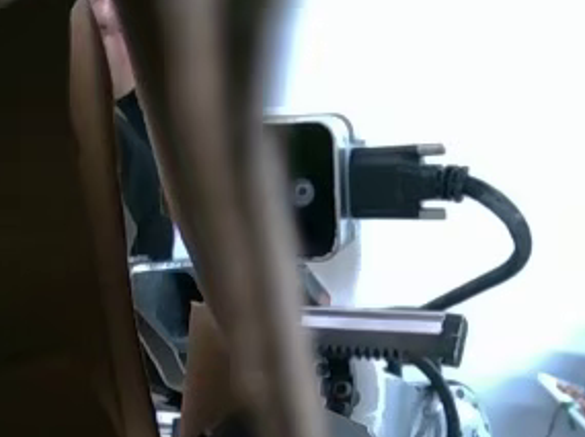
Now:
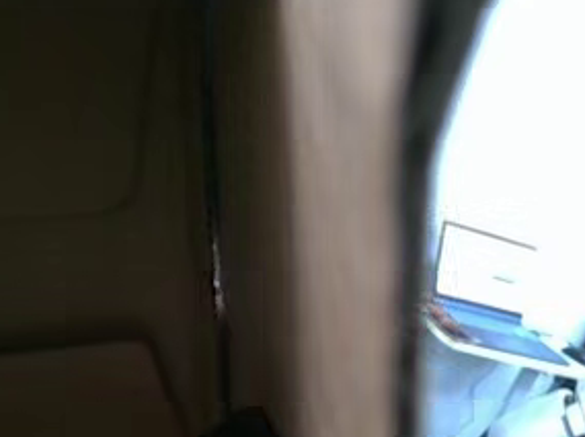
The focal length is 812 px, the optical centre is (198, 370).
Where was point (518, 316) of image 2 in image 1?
out of view
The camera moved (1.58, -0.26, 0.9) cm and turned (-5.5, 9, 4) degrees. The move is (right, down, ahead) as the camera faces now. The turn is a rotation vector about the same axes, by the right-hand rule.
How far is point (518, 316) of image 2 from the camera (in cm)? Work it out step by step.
Match in image 1: out of view, so can't triangulate
Depth by eye ≈ 106.5 cm
